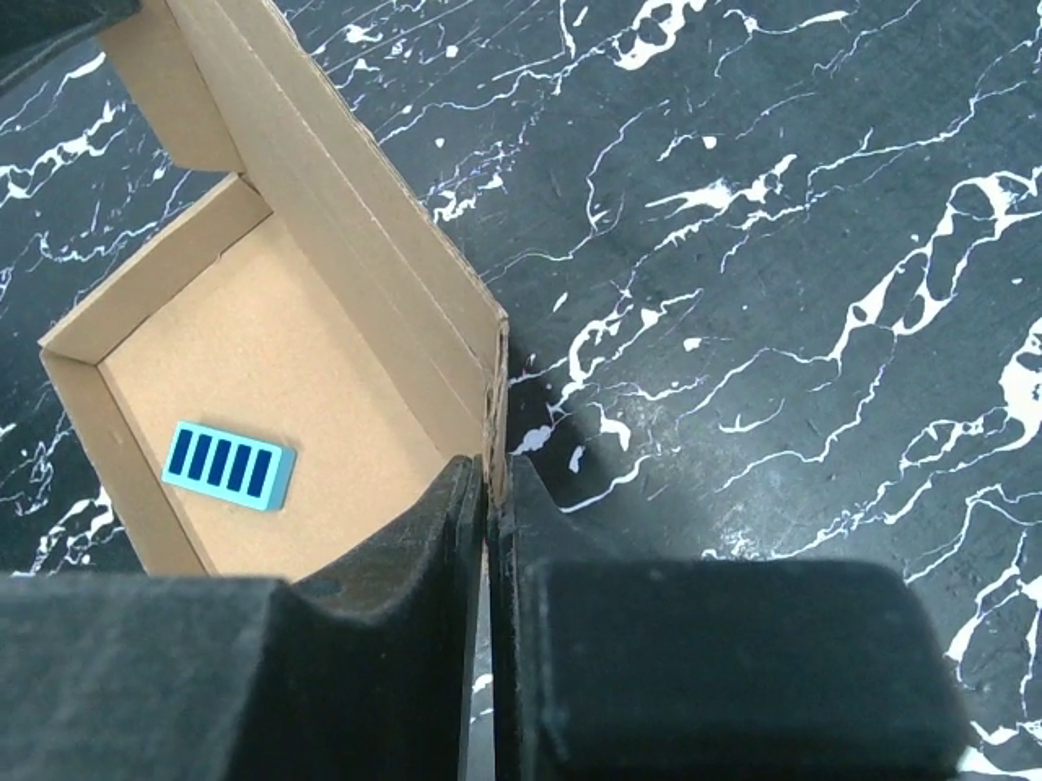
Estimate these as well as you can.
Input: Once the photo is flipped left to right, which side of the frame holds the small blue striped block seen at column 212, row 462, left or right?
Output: right
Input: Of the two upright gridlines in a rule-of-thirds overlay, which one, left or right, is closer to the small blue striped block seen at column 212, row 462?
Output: left
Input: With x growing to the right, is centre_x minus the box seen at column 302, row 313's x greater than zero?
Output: yes
